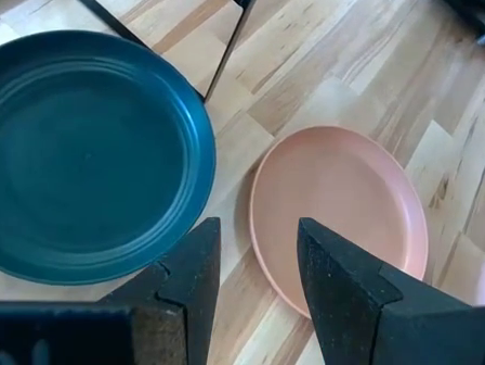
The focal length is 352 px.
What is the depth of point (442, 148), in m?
0.42
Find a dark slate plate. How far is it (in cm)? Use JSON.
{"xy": [66, 154], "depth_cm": 27.4}
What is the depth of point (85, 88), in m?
0.29
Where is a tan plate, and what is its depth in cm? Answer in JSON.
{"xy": [339, 208], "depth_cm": 34.7}
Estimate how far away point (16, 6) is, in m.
0.31
